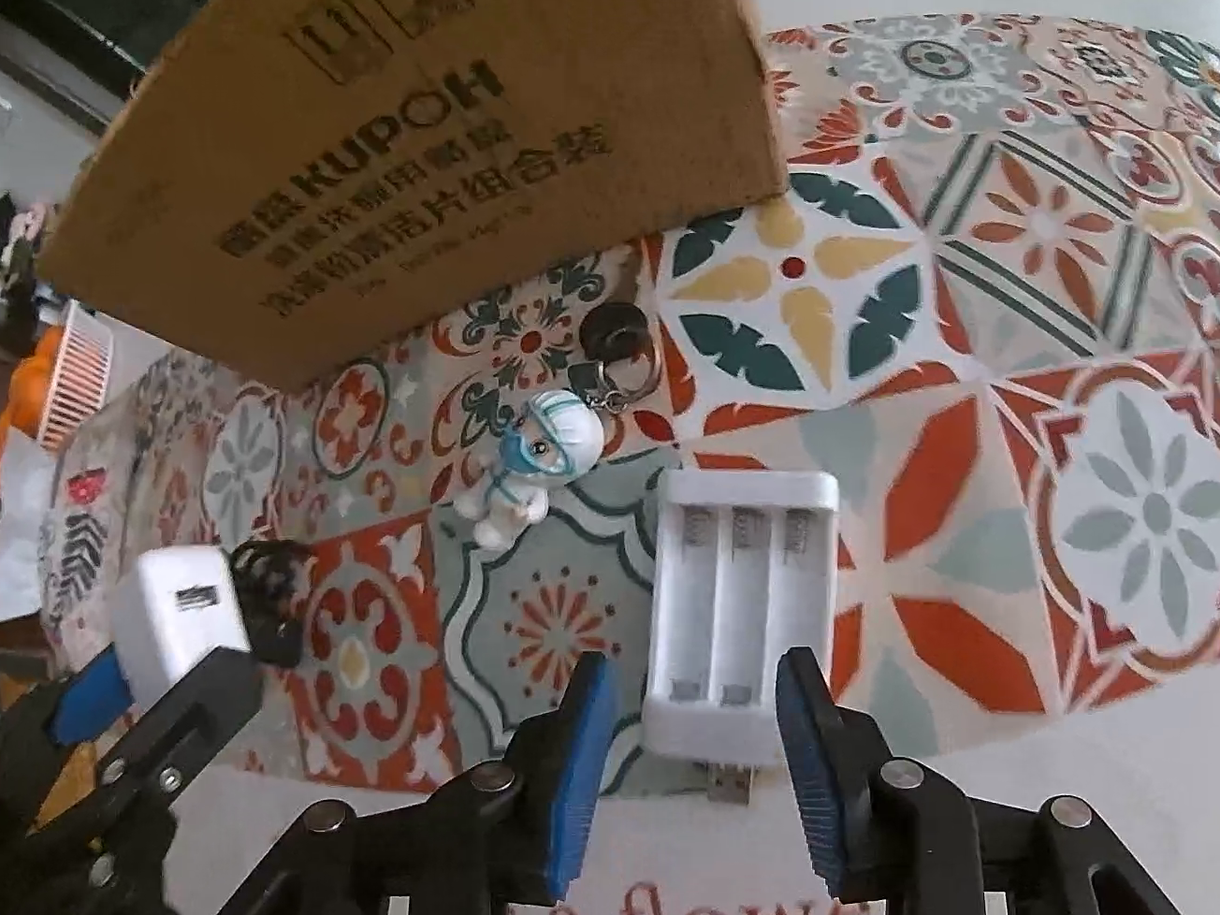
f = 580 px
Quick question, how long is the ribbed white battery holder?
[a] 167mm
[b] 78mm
b
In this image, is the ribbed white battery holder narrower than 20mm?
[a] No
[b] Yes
a
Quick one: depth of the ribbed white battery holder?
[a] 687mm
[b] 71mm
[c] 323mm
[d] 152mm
d
